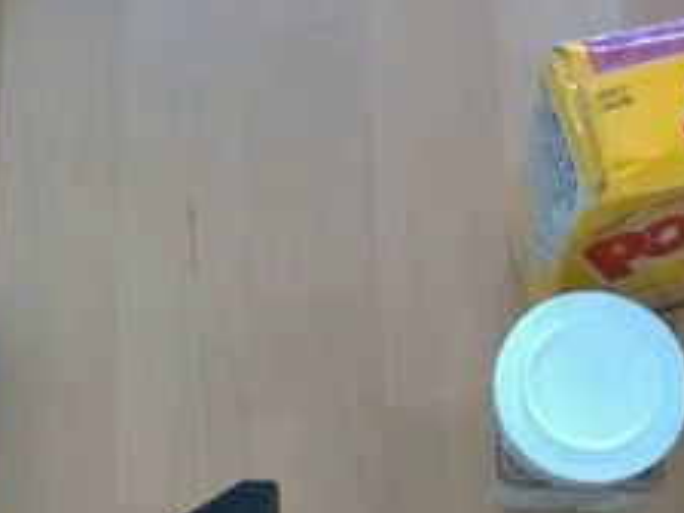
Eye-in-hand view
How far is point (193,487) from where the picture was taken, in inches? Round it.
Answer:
Depth: 13 in.
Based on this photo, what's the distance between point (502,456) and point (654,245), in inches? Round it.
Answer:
Approximately 3 in.
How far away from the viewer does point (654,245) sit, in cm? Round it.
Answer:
Close to 26 cm.
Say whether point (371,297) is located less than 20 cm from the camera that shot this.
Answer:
no
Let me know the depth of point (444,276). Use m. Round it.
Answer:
Roughly 0.34 m from the viewpoint.
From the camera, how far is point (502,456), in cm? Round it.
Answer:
Depth: 25 cm.
